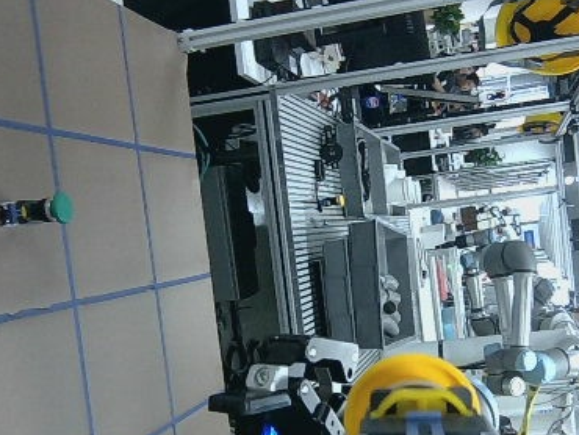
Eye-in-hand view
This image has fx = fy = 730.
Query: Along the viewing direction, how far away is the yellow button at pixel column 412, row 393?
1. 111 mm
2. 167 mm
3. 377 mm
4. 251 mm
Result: 2
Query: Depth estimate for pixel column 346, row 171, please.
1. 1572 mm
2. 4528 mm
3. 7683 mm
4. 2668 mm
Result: 4
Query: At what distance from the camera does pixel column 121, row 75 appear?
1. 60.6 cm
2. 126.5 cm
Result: 2
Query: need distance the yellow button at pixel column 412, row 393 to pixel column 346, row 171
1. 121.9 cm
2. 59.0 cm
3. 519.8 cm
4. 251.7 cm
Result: 4
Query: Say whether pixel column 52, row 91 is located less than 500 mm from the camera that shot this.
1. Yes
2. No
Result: 2
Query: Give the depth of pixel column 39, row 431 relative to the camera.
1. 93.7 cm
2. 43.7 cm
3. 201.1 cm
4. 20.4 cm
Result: 1
